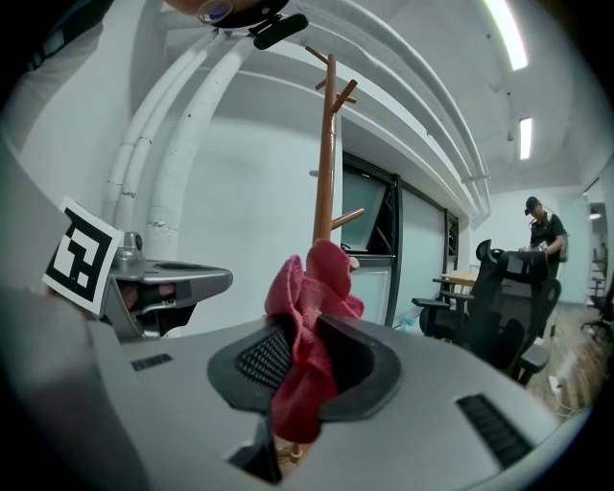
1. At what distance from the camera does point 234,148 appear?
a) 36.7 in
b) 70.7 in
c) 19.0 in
c
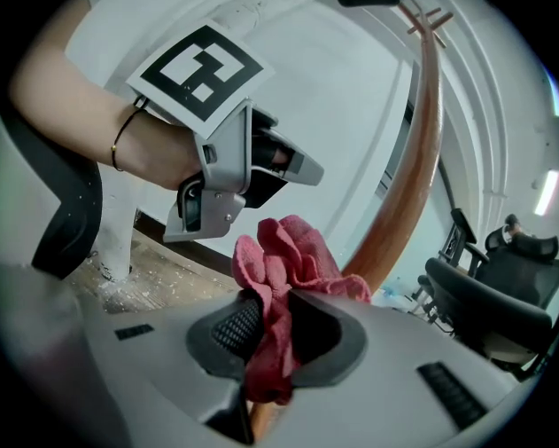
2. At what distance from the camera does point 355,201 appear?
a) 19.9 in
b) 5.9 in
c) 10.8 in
a
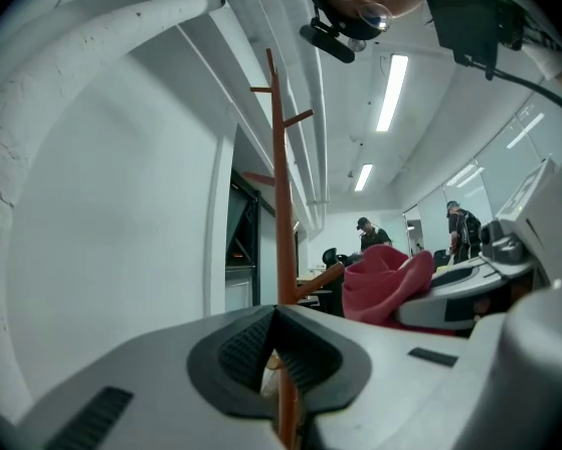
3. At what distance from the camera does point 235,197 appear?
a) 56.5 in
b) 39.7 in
a
